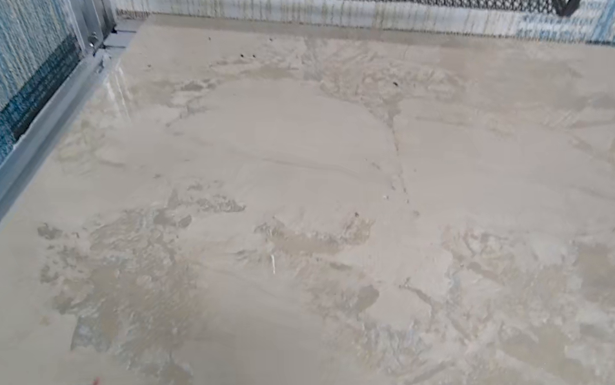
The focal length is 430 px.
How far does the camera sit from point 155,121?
0.337 metres

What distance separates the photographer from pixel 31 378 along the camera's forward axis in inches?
8.30

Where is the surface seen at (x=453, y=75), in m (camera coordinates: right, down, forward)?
(0.123, -0.095, 0.388)

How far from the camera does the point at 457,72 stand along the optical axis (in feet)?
1.281

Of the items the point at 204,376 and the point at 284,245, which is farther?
the point at 284,245

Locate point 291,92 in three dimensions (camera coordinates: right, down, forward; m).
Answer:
(-0.016, -0.080, 0.365)

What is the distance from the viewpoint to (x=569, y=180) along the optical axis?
0.316 meters

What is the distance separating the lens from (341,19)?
44.6 cm

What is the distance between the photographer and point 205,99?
1.170 feet

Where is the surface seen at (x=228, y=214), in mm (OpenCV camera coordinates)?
(-54, 13, 282)

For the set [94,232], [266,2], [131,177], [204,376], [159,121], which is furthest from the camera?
[266,2]

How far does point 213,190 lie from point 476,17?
31.7 centimetres

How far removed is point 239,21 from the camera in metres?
0.438

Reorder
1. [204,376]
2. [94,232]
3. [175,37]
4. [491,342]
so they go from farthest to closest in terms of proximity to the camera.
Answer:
1. [175,37]
2. [94,232]
3. [491,342]
4. [204,376]

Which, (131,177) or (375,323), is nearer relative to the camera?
(375,323)

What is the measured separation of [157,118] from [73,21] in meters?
0.208

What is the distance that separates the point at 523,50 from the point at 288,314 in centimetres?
32.6

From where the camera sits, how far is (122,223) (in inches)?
10.73

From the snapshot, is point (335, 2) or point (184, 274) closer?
point (184, 274)

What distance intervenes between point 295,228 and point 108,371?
130 mm

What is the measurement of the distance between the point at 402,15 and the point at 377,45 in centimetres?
5.2

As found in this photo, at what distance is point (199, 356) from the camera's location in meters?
0.224
